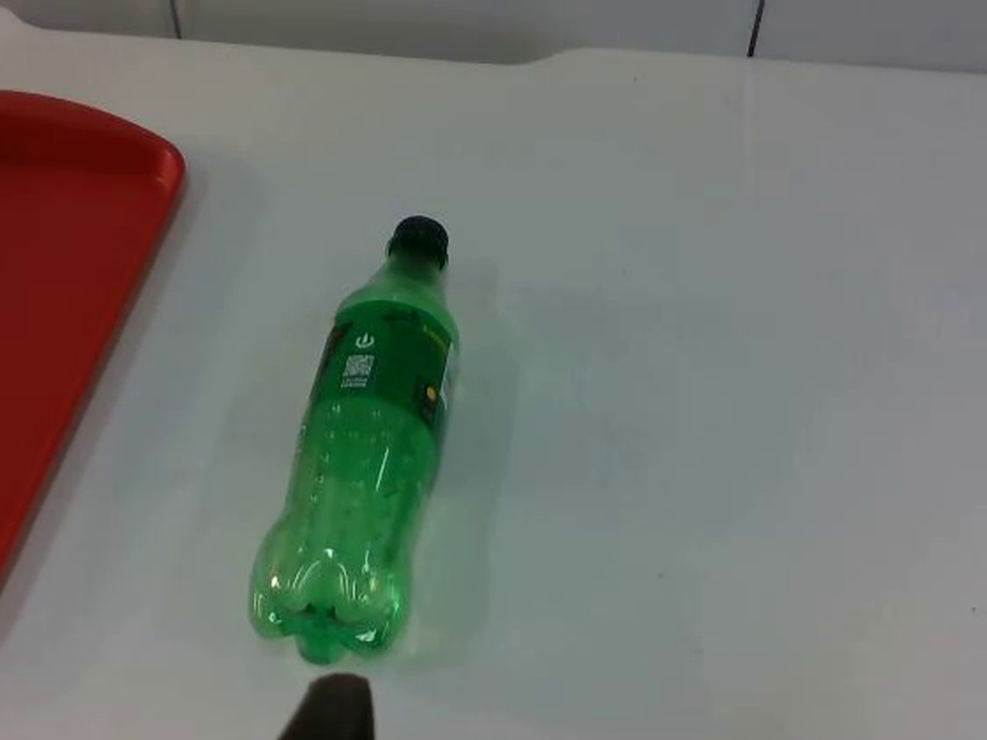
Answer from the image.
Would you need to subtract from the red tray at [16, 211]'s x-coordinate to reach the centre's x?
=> No.
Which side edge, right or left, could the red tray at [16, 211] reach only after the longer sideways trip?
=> Right.
